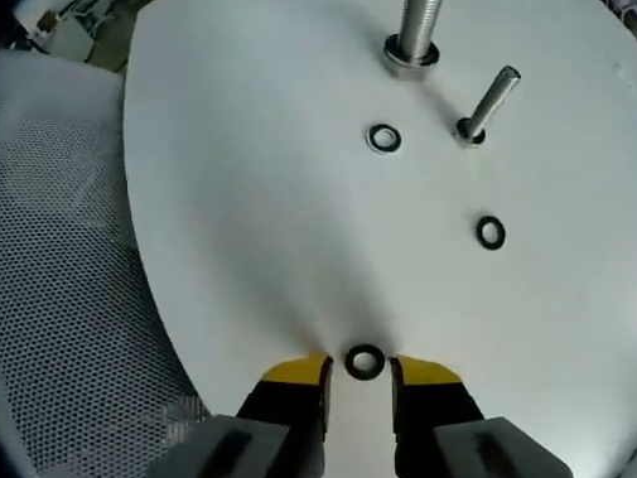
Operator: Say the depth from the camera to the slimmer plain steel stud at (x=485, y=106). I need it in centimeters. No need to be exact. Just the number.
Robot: 10
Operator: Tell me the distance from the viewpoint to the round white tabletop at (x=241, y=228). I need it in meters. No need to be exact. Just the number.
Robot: 0.14
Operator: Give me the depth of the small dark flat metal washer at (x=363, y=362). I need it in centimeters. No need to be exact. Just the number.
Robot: 12
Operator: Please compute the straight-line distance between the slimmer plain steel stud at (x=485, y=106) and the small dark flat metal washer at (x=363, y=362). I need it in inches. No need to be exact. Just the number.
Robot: 6
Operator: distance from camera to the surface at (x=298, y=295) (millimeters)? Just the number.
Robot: 129
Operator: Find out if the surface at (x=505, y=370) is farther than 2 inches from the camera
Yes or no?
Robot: yes
